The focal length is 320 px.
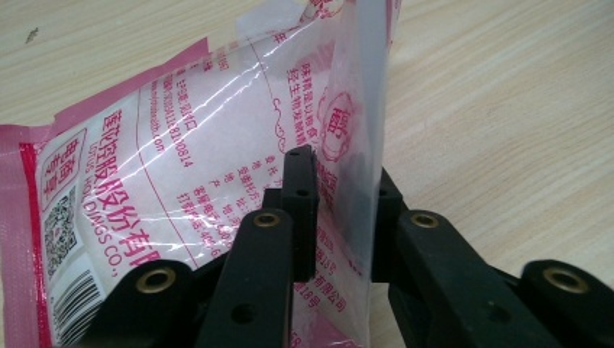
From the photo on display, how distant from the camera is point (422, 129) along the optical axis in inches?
5.46

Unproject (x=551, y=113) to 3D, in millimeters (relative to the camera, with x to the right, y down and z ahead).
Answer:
(106, -26, 136)

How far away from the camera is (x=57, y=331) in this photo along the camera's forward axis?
8.4cm

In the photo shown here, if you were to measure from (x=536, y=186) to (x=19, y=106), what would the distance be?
258 mm

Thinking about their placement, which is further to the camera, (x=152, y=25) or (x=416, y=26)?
(x=152, y=25)

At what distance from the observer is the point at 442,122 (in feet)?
0.458

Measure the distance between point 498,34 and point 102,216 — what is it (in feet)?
0.637

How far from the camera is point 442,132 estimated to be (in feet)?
0.449

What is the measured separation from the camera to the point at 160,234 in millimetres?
89

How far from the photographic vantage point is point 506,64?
0.152 m

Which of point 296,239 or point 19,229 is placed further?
point 19,229

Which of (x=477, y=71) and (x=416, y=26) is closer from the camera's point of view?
(x=477, y=71)

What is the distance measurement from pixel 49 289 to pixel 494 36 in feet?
0.701

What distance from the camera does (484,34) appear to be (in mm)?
164

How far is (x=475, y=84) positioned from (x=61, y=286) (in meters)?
0.176

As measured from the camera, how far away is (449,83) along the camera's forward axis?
15.0 cm

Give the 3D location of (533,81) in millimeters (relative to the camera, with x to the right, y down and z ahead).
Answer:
(106, -43, 145)
